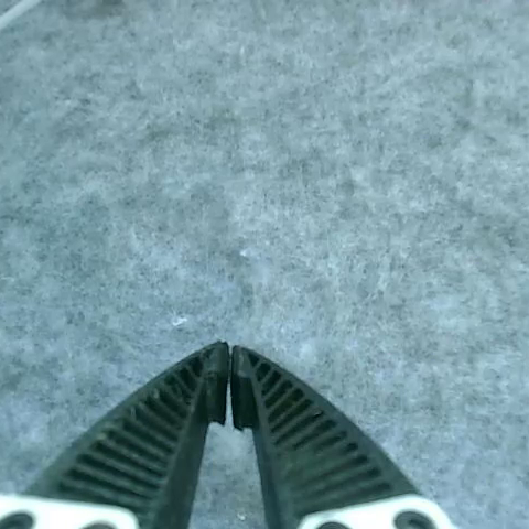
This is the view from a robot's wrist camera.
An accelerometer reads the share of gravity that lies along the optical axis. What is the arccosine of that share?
about 17 deg
